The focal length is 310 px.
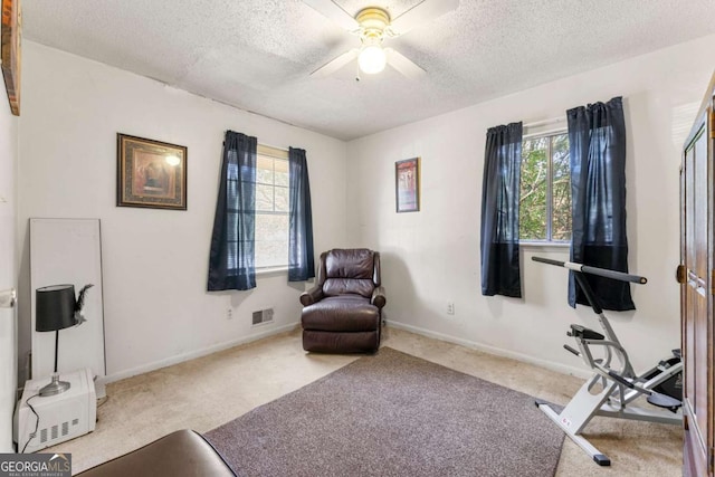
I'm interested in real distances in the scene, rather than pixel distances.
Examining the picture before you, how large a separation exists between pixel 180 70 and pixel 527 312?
3722 millimetres

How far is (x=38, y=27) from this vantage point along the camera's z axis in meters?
2.02

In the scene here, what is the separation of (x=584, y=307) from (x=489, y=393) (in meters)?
1.12

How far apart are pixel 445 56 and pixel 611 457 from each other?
2758 mm

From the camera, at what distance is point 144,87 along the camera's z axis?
2691 mm

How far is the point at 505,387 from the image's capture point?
8.05 ft

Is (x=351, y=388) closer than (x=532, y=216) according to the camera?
Yes

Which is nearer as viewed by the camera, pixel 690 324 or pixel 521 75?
pixel 690 324

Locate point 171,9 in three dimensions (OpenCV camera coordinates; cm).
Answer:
(-112, -138, 188)

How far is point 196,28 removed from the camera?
2045 mm

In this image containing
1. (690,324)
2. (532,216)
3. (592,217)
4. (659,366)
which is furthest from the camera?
(532,216)

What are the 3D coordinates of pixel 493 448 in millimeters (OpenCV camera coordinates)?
(764, 1182, 1757)

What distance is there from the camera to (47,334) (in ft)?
6.94

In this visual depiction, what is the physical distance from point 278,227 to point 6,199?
2540mm

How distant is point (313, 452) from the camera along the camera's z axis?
1726 millimetres

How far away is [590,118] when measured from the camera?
98.7 inches

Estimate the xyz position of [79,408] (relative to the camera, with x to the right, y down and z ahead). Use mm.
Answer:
(-1656, 1013, 1862)

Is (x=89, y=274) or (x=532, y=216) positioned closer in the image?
(x=89, y=274)

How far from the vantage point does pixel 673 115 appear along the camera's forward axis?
2.23m

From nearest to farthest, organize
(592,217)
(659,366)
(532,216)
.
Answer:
(659,366) < (592,217) < (532,216)

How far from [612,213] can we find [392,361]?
7.17ft

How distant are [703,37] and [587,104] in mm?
698

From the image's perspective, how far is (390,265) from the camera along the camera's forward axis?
13.3 feet
